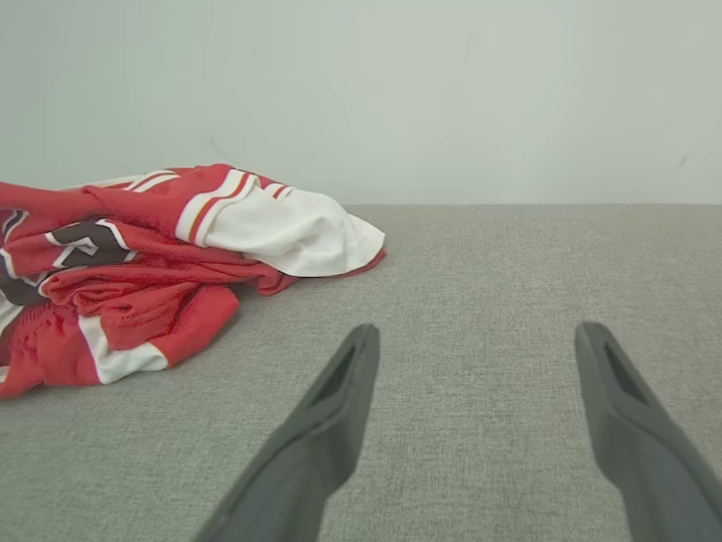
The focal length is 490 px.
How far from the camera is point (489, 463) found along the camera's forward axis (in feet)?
0.647

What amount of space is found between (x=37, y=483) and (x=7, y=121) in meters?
0.653

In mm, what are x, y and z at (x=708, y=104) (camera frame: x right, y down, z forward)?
(405, -203, 522)

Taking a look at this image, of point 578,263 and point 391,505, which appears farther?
point 578,263

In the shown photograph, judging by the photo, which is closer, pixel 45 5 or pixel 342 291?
pixel 342 291

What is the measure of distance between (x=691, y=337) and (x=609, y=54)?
421 millimetres

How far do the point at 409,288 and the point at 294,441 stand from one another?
24.8 centimetres

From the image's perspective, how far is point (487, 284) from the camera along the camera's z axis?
0.312m

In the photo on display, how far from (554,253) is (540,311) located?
8.1cm

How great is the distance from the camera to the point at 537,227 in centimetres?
38.6

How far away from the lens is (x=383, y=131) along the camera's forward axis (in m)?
0.632

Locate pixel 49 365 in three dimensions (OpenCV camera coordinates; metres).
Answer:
(-0.158, 0.050, 0.284)

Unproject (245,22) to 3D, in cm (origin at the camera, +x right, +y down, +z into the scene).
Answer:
(-12.5, -27.9, 61.9)

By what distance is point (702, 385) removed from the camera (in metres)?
0.206

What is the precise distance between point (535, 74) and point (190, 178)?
0.412 m

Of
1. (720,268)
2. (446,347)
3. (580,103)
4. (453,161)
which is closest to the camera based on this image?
(446,347)

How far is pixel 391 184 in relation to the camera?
2.160 ft

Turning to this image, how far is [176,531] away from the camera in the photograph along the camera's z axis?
0.673ft

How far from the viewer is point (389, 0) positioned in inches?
22.47

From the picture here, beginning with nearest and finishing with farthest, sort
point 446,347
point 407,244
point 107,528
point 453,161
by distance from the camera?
point 107,528
point 446,347
point 407,244
point 453,161

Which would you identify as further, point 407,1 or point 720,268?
point 407,1

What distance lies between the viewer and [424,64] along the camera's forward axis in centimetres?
58.7

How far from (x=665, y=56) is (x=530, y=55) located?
154mm
